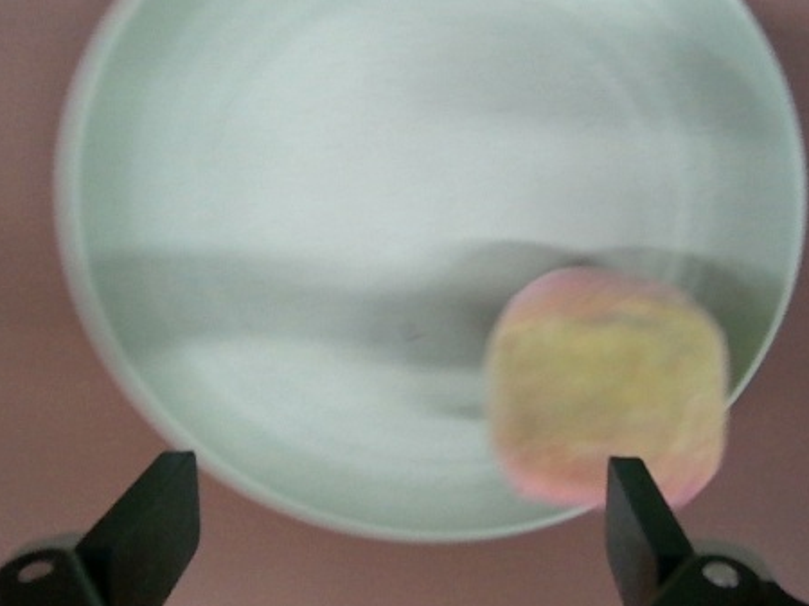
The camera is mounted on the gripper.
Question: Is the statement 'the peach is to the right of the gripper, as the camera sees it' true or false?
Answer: true

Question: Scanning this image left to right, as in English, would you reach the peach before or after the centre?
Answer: after

